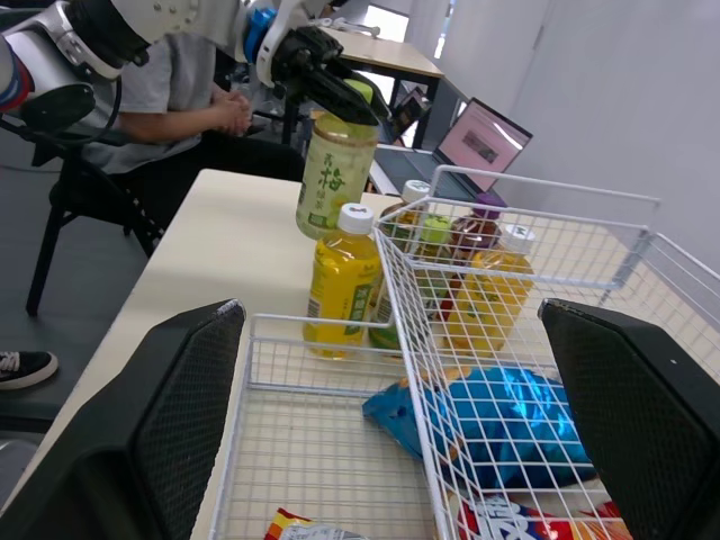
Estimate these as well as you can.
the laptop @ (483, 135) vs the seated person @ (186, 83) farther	laptop
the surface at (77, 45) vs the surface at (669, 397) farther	surface at (77, 45)
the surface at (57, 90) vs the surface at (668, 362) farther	surface at (57, 90)
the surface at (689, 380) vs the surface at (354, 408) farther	surface at (354, 408)
